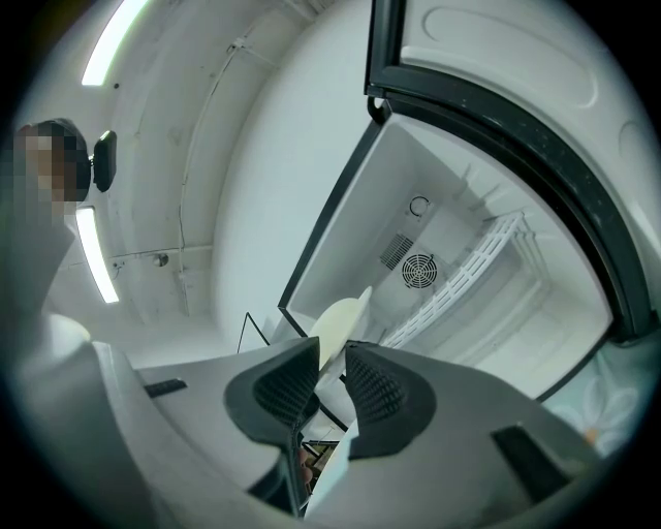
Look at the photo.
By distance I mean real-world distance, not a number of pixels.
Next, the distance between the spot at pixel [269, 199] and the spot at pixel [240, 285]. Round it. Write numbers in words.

Ninety-five centimetres

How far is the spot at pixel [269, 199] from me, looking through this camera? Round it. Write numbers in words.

One hundred two centimetres

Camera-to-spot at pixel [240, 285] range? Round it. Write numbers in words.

One hundred forty-six centimetres

